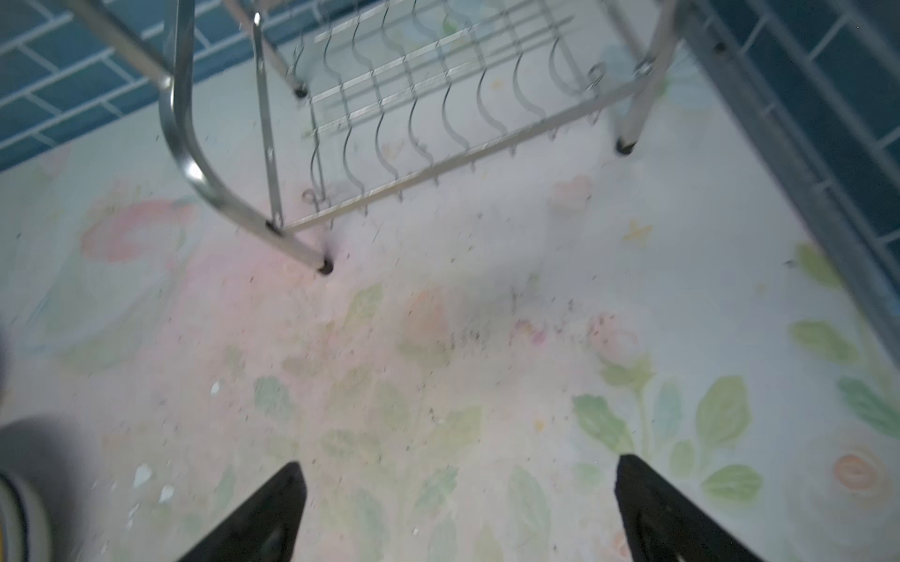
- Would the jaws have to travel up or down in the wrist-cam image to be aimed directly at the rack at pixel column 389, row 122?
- Up.
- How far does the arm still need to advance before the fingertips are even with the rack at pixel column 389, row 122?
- 339 millimetres.
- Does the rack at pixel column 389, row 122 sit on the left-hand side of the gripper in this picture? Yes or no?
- Yes.
